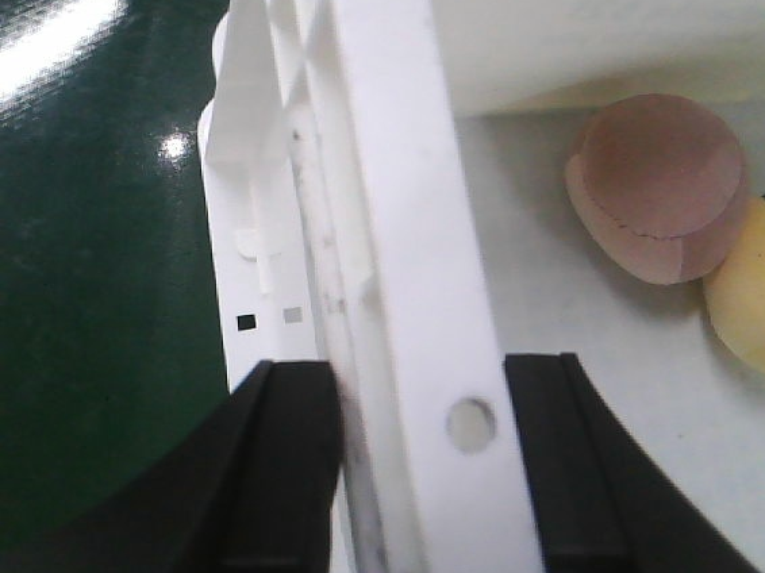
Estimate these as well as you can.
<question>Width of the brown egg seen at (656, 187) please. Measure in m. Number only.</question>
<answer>0.080</answer>
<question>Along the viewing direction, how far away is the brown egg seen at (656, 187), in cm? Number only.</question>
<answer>29.3</answer>
